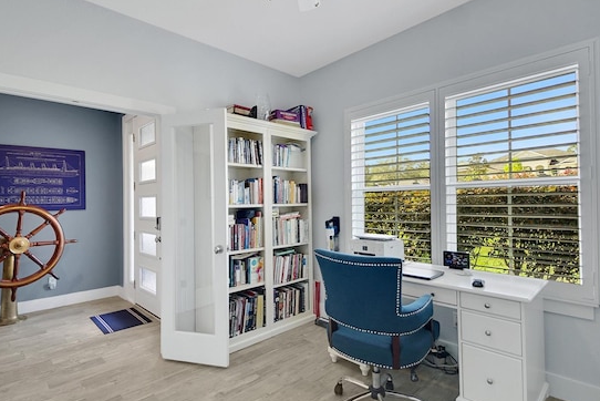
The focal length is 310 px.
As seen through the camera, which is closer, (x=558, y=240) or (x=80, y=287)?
(x=558, y=240)

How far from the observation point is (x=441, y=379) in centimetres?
216

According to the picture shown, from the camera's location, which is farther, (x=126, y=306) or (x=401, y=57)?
(x=126, y=306)

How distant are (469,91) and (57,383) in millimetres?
3650

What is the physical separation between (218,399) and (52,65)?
2552 mm

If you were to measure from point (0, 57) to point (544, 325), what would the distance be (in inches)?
154

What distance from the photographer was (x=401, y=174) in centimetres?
274

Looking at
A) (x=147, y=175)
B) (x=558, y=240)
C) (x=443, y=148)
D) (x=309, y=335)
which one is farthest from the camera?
(x=147, y=175)

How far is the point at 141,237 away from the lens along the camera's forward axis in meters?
3.93

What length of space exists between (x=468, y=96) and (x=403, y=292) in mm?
1550

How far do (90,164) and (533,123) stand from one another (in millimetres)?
4775

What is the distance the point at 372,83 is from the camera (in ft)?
9.68

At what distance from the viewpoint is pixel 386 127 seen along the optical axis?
2.86m

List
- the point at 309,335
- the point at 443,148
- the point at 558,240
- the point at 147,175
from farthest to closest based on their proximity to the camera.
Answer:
1. the point at 147,175
2. the point at 309,335
3. the point at 443,148
4. the point at 558,240

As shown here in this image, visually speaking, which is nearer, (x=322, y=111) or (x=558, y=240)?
(x=558, y=240)

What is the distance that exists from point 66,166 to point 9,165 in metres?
0.51

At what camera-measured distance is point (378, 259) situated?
1.54 metres

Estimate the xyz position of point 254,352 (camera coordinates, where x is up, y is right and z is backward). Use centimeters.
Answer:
(-131, -39, -267)

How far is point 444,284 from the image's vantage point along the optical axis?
1855 mm

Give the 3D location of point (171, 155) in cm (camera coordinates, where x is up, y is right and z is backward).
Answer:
(37, -106, -264)

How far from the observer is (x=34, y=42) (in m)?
2.25

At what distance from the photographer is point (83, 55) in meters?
2.42

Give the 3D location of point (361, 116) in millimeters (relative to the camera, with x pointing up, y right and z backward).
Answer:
(806, 600, -3012)
